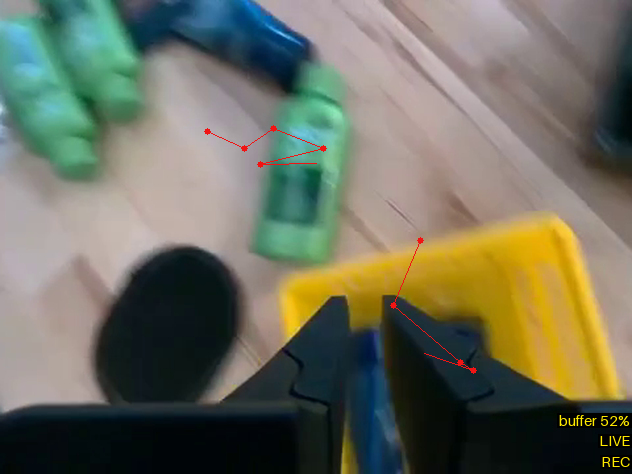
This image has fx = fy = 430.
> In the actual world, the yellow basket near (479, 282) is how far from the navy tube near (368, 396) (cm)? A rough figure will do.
Around 8 cm, point to point.
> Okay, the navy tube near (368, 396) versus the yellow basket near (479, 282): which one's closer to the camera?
It's the navy tube.
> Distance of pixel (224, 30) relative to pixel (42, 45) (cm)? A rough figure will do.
They're about 10 cm apart.
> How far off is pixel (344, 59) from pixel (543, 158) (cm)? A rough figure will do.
My estimate is 12 cm.
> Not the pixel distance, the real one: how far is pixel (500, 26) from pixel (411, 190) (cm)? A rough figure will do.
approx 10 cm
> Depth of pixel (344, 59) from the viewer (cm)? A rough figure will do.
23 cm or so.
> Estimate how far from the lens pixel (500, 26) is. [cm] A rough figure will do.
22 cm or so.
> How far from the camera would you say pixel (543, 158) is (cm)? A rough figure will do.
I'd say 21 cm.
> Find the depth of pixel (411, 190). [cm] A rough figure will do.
Depth: 22 cm.
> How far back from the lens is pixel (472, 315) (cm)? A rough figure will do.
The camera is 20 cm from pixel (472, 315).
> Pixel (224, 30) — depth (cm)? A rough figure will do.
23 cm from the camera.
